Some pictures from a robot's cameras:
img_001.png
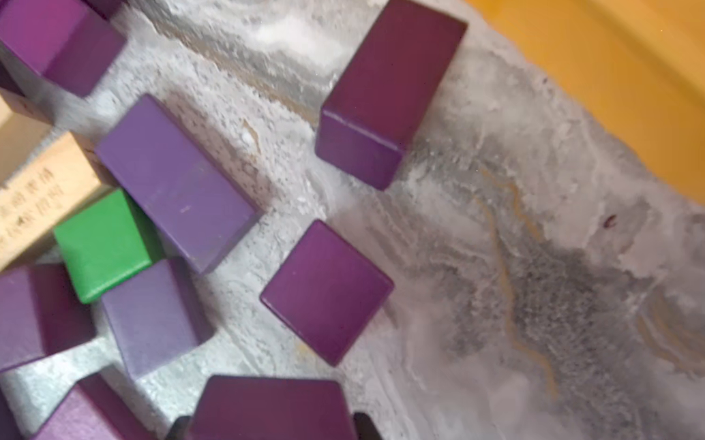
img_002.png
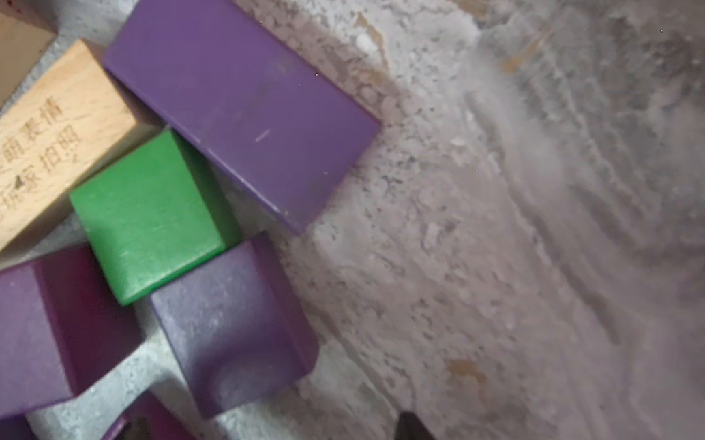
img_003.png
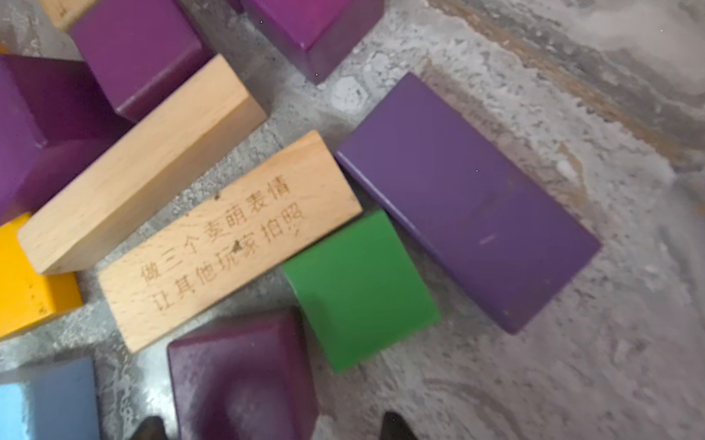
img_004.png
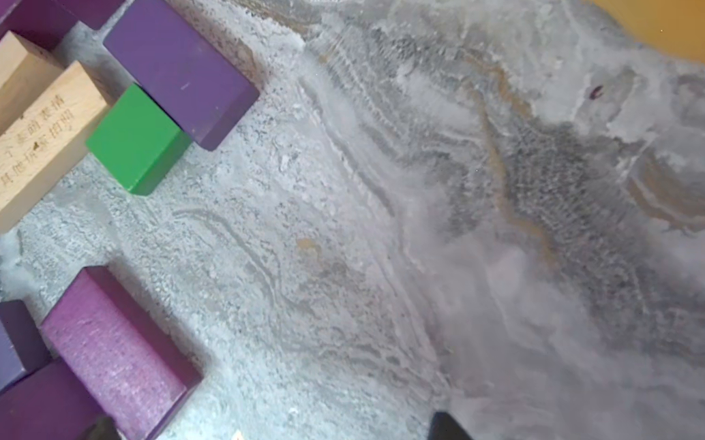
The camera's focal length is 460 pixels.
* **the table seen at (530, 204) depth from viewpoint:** 167 mm
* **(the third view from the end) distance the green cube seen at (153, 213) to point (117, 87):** 29 mm
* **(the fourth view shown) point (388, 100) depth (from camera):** 171 mm
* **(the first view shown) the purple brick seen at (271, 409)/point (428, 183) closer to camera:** the purple brick seen at (271, 409)
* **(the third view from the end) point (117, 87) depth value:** 98 mm
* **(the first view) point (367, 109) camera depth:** 148 mm
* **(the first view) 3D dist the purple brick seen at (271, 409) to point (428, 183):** 102 mm
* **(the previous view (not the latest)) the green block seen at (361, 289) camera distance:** 122 mm
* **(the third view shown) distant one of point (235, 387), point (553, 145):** point (553, 145)
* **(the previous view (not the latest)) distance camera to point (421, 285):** 122 mm
